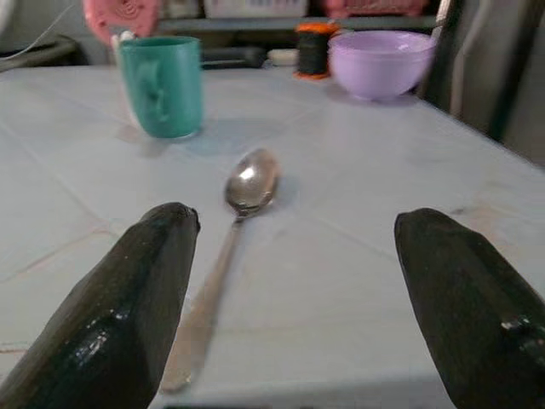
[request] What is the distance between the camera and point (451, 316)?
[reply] around 0.070 m
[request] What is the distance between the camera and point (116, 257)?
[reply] around 0.067 m
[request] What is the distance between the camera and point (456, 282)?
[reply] around 0.068 m
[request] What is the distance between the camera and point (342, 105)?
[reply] around 0.482 m
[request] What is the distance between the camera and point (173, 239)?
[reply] around 0.079 m
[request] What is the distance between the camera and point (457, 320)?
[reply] around 0.068 m
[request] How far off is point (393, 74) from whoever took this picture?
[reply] around 0.462 m
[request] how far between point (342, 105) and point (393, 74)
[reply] around 0.077 m
